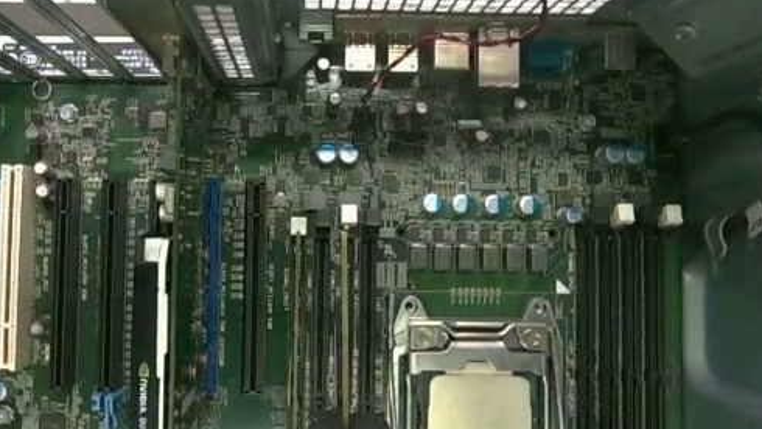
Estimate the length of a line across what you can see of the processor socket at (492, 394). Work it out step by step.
Actual span ≈ 7.4 cm
Edge pixels: (389, 400), (562, 391)
Apparent span = √((562 − 389)² + (400 − 391)²) = 173 px
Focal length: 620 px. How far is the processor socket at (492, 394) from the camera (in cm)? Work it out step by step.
Depth = focal length × actual span / apparent span = 620 × 7.4 / 173 = 26.5 cm
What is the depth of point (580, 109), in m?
0.272
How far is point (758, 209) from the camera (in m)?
0.226
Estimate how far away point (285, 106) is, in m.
0.272
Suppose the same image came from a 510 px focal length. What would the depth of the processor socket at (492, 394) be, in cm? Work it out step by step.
Depth = focal length × actual span / apparent span = 510 × 7.4 / 173 = 21.8 cm
